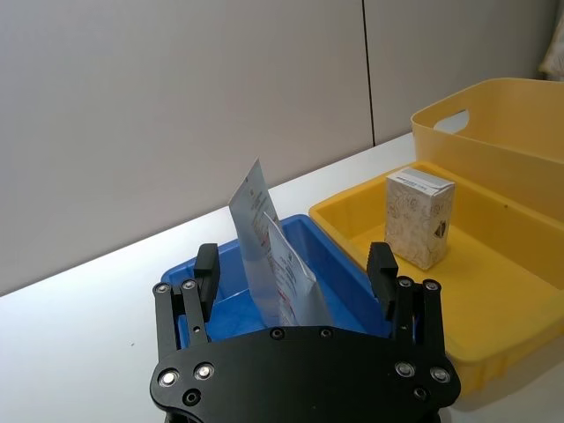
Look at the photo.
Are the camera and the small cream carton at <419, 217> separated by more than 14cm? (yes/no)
yes
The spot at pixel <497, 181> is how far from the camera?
about 36.0cm
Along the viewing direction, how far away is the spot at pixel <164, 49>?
about 44.8cm
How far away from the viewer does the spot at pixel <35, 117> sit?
about 41.8cm
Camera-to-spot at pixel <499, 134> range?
about 53.7cm
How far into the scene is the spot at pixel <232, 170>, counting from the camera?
about 57.1cm
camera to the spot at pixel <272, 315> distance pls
about 29.7cm
